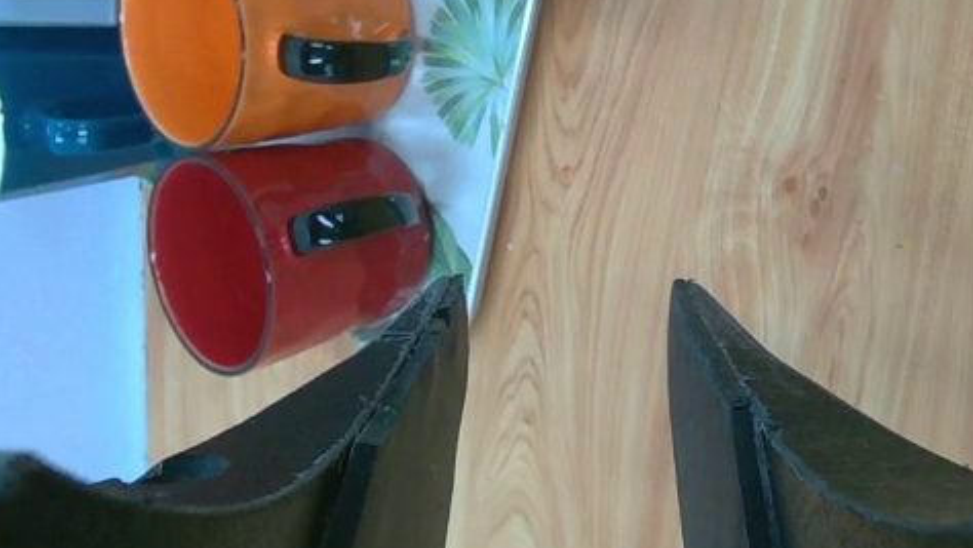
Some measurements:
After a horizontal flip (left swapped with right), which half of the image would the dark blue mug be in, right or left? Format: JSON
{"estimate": "right"}

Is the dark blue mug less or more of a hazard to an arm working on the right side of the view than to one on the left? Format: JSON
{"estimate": "less"}

